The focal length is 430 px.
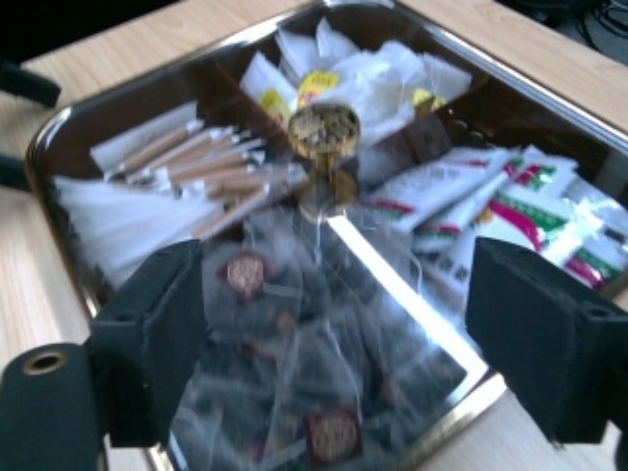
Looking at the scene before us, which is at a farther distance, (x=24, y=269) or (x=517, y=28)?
(x=517, y=28)

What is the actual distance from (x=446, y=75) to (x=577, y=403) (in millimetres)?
243

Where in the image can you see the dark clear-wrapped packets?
(316,373)

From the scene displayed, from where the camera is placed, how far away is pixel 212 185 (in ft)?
0.712

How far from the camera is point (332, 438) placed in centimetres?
14.7

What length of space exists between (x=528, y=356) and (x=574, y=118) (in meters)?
0.197

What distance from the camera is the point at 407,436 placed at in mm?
147

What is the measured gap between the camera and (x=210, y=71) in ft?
0.908

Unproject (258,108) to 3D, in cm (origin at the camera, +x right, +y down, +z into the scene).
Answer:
(-3.4, -7.6, 25.3)

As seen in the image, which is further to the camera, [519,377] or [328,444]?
[328,444]

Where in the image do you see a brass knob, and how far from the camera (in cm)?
(324,126), 19.3 cm

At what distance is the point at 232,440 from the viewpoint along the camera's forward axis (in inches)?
5.92

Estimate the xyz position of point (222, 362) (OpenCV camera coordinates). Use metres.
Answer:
(-0.037, 0.051, 0.171)

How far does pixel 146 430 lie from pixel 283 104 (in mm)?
226

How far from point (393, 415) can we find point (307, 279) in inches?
2.53

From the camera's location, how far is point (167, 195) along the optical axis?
215mm

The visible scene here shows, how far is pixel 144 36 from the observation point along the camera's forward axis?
0.392 m

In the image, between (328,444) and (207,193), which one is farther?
(207,193)

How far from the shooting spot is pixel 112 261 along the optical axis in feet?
0.633
